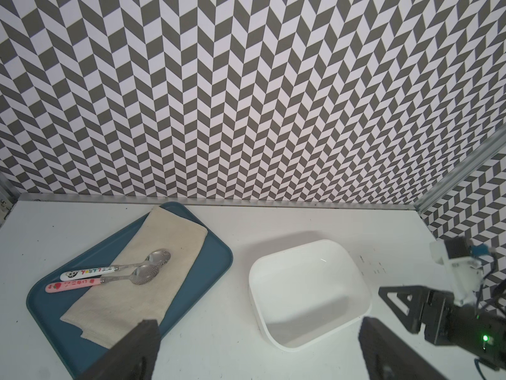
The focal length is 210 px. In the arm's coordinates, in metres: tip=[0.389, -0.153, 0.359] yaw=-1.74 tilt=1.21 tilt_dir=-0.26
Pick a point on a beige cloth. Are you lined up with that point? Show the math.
Beige cloth: pixel (112, 307)
Going straight down, the gripper lands at: (195, 377)
Gap right in the image ≈ -0.159 m
Gap up in the image ≈ 0.088 m
Image right, in the arm's axes = (cos(yaw), sin(yaw)) = (cos(-1.74), sin(-1.74)) = (-0.168, -0.986)
Image up, in the arm's axes = (-sin(yaw), cos(yaw)) = (0.986, -0.168)
Move = gap right · image right + gap up · image up = -0.159 · (-0.168, -0.986) + 0.088 · (0.986, -0.168) = (0.113, 0.142) m
New position = tip + move = (0.389, -0.153) + (0.113, 0.142) = (0.502, -0.011) m
Distance to move = √(0.113² + 0.142²) = 0.181 m
Lined up (within 0.02 m)? 0.181 ≥ 0.02, so no
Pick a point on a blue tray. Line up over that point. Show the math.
Blue tray: pixel (78, 352)
Going straight down, the gripper lands at: (195, 377)
Gap right in the image ≈ -0.191 m
Gap up in the image ≈ 0.027 m
Image right, in the arm's axes = (cos(yaw), sin(yaw)) = (cos(-1.74), sin(-1.74)) = (-0.168, -0.986)
Image up, in the arm's axes = (-sin(yaw), cos(yaw)) = (0.986, -0.168)
Move = gap right · image right + gap up · image up = -0.191 · (-0.168, -0.986) + 0.027 · (0.986, -0.168) = (0.059, 0.184) m
New position = tip + move = (0.389, -0.153) + (0.059, 0.184) = (0.448, 0.031) m
Distance to move = √(0.059² + 0.184²) = 0.193 m
Lined up to begin with (within 0.02 m)? 0.193 ≥ 0.02, so no
